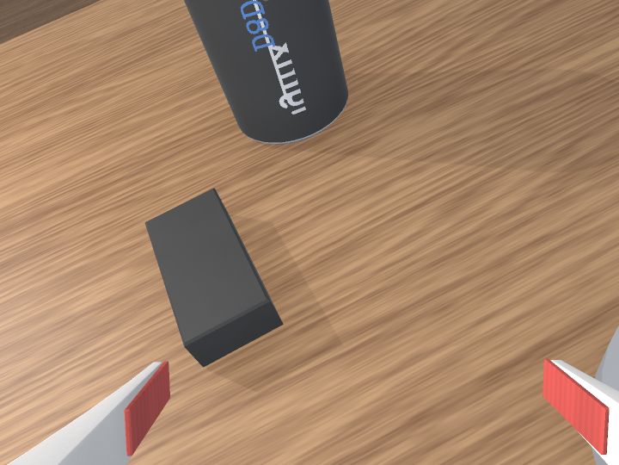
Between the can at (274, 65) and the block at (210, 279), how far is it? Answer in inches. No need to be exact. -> roughly 5 inches
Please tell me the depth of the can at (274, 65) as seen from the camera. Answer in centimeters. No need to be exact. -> 27 centimeters or so.
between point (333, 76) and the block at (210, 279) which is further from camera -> Point (333, 76) is further.
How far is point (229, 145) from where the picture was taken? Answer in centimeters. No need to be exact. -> Close to 33 centimeters.
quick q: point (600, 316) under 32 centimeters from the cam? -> Yes.
